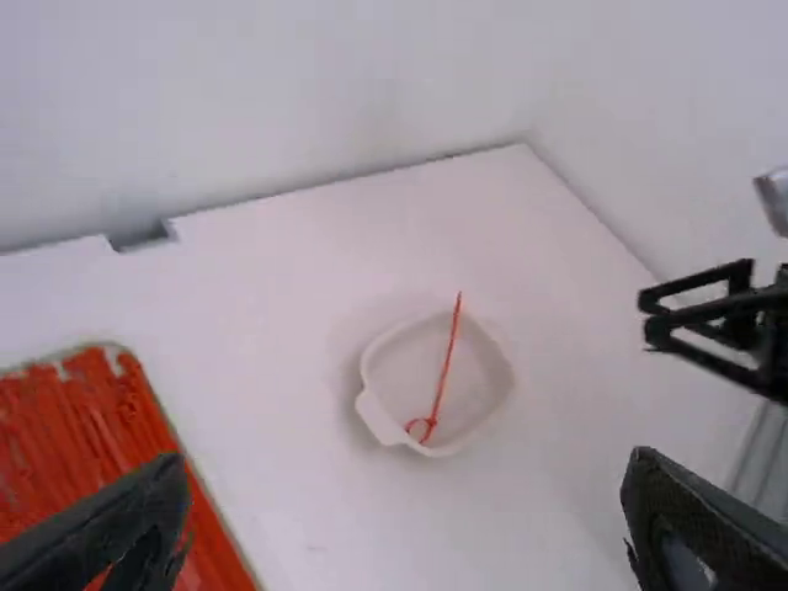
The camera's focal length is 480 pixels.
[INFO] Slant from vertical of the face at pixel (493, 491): 90 deg
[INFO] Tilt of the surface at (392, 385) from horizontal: 1 deg
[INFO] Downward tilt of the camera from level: 46 deg
